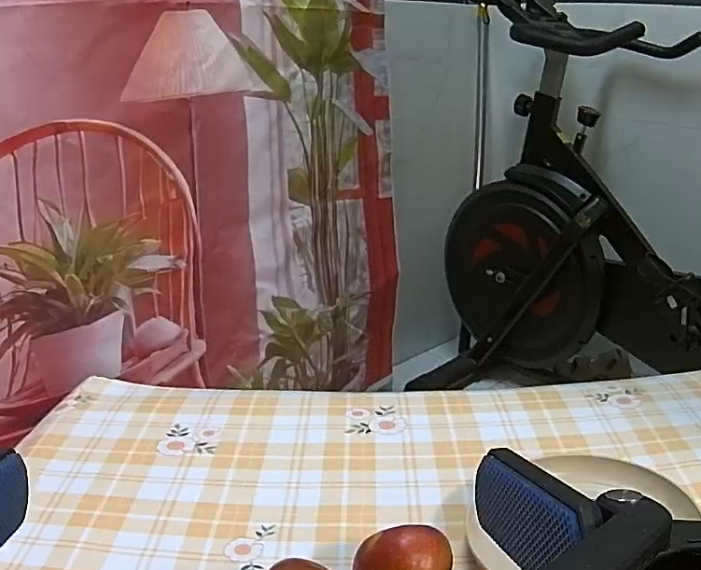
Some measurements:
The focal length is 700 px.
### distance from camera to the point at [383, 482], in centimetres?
roughly 60.1 centimetres

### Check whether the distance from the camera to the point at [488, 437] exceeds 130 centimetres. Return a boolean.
false

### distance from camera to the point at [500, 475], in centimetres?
roughly 12.7 centimetres

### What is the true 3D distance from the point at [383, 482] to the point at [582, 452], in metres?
roughly 0.197 metres

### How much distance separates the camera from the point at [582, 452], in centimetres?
roughly 62.9 centimetres

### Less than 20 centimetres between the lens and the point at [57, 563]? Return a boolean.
false

